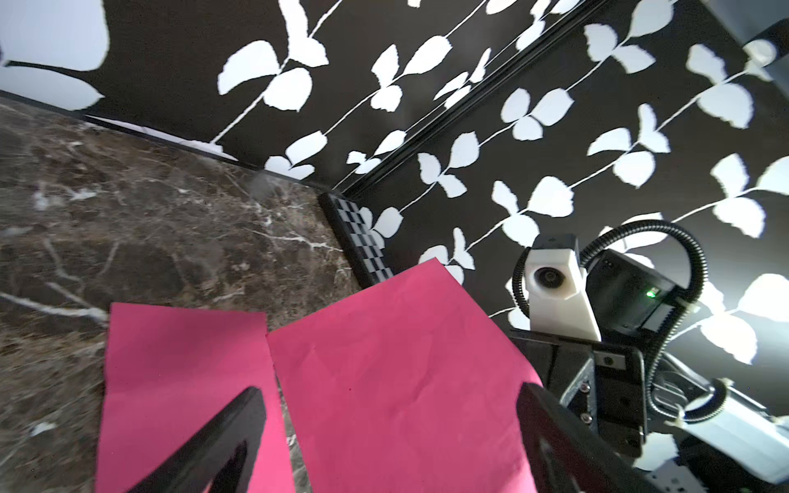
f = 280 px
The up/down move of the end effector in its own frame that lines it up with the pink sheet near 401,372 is 5 cm down.
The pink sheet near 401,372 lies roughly 7 cm from the fingertips.
